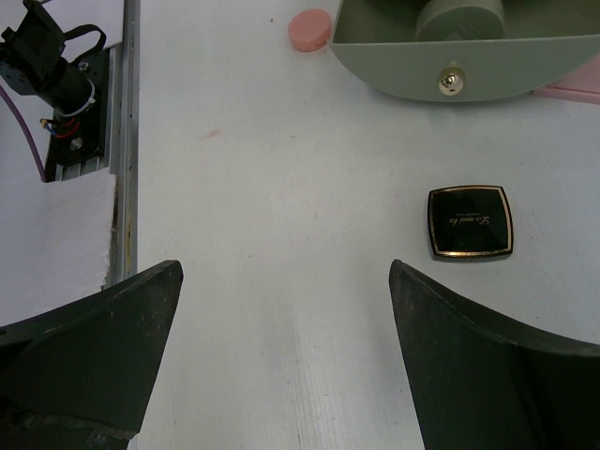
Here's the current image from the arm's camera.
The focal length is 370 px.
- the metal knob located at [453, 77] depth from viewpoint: 323 millimetres
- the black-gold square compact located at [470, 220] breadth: 66 millimetres
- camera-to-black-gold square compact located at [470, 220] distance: 312 millimetres
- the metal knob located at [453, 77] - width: 20 millimetres
